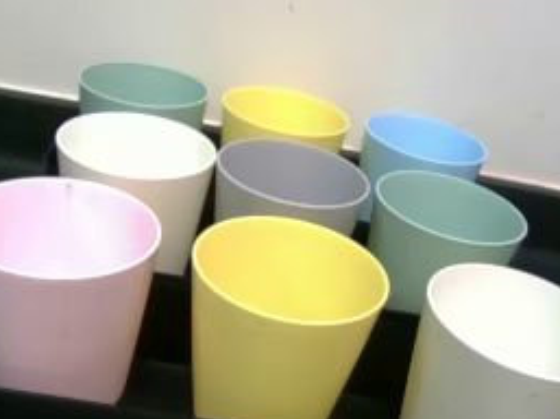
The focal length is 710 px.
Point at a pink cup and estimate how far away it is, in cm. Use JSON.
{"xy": [55, 236], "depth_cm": 29.8}
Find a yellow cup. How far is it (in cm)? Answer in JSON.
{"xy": [288, 280], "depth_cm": 31.2}
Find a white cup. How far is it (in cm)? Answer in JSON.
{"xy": [497, 380], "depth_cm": 24.6}
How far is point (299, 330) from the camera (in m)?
0.251
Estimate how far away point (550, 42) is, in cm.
47.4
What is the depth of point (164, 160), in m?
0.365
